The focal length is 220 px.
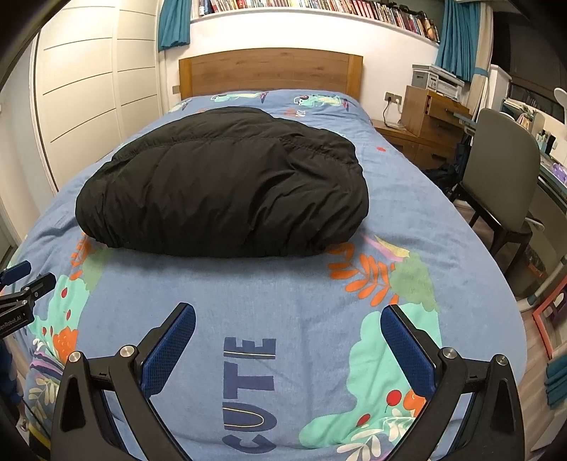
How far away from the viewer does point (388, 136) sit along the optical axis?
138.3 centimetres

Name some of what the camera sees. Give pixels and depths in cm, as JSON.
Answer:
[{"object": "bed", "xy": [284, 305], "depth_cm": 24.3}]

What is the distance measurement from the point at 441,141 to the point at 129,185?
1954 millimetres

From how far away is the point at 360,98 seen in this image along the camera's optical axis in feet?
4.958

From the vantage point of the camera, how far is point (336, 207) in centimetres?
24.4

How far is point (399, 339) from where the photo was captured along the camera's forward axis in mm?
82

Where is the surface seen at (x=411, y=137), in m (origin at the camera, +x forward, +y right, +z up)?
(1.352, 0.954, 0.792)

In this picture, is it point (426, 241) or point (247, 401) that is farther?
point (426, 241)

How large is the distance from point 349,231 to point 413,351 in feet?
0.653

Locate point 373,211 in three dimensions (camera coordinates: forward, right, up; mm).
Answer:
(387, 162, 54)

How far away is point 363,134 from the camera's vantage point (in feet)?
2.861

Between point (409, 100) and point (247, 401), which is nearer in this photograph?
point (247, 401)

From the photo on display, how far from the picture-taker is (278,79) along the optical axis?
140.4 cm

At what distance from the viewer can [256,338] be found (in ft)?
0.704

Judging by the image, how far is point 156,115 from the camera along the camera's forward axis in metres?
1.491

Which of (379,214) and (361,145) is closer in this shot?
(379,214)

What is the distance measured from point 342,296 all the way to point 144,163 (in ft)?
1.064

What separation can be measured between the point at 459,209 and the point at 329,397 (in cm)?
183.9
